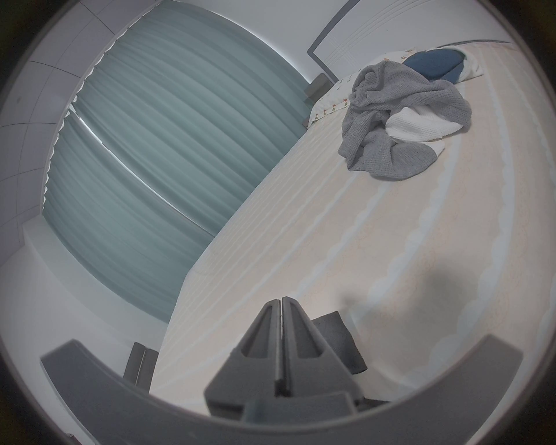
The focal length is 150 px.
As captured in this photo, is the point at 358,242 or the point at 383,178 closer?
the point at 358,242

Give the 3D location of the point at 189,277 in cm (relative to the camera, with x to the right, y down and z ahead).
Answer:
(-63.9, 39.2, 94.9)

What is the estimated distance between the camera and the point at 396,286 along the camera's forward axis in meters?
0.102

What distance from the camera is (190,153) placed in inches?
42.19

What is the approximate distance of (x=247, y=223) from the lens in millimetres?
586

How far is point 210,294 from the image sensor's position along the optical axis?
16.58 inches

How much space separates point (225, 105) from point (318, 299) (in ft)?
4.751

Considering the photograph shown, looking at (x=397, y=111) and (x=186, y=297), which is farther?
(x=186, y=297)

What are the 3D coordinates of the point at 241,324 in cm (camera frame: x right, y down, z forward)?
(-6.2, 17.5, 22.2)

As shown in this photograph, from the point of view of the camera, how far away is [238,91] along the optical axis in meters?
0.994

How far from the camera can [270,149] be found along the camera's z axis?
4.047ft

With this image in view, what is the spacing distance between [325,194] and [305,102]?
1.435 metres

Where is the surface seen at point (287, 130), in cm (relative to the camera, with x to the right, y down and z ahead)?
(8.4, -82.6, 122.1)

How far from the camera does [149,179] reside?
1.031 metres

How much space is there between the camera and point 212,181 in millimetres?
1200

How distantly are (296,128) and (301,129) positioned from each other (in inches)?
2.09

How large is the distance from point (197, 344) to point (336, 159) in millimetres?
574

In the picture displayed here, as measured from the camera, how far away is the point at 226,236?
28.71 inches

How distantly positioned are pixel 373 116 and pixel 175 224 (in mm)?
1520

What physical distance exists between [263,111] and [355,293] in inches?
56.52

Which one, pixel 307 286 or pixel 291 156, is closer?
pixel 307 286

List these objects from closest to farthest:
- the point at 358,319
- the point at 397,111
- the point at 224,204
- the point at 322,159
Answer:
the point at 358,319 < the point at 397,111 < the point at 322,159 < the point at 224,204

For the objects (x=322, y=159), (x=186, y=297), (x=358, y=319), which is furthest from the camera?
(x=186, y=297)
